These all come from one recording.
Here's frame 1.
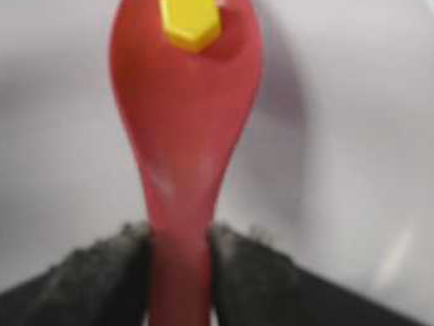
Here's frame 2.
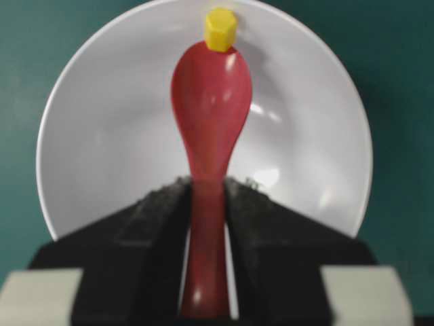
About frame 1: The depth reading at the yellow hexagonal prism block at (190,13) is 0.196m.
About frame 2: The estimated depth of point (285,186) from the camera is 0.241m.
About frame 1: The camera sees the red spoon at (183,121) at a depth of 0.188m.
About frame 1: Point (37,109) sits 0.228m from the camera.
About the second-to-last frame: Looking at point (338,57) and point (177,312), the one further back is point (338,57).
